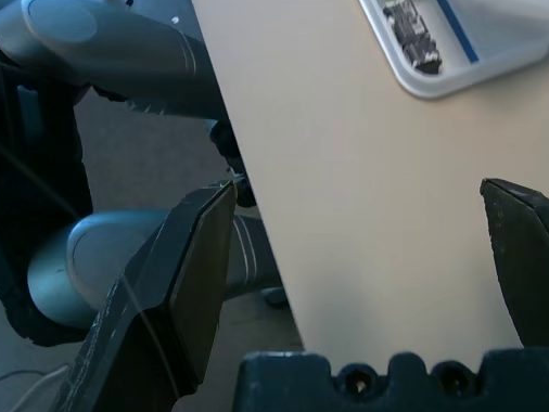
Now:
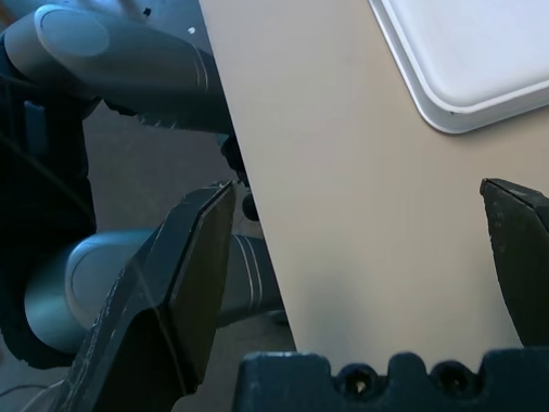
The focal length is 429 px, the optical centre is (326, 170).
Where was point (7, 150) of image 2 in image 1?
[2, 134]
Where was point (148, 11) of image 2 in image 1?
[130, 1]
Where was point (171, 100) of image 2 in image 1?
[161, 85]
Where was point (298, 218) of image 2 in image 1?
[290, 181]
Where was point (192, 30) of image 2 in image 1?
[176, 20]
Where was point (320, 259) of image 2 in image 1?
[311, 217]
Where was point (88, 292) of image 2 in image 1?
[89, 268]
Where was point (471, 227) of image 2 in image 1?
[449, 183]
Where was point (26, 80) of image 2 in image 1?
[17, 66]
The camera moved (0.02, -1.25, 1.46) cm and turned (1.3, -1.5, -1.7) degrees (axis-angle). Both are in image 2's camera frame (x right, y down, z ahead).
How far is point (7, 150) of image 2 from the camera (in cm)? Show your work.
Same point in image 1: (2, 134)
Lens distortion: too large to triangulate
Depth ≈ 31.8 cm
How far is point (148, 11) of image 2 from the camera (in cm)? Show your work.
Same point in image 1: (130, 1)
Lens distortion: small
With the camera's turn undone = (130, 1) rotated by (-1.3, 1.5, 1.7) degrees = (150, 9)
Parallax in x = 150 - 148 = 2 px, too small to triangulate
Depth ≈ 124.4 cm
